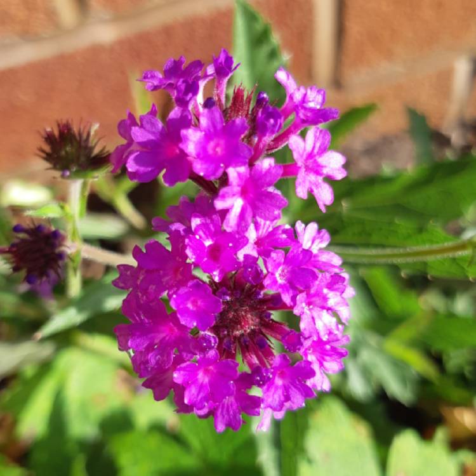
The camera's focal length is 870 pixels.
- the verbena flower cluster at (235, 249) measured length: 2.6 in
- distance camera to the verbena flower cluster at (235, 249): 5.8 in
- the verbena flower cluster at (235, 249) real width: 1.4 in
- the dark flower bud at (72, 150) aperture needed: 0.5 in
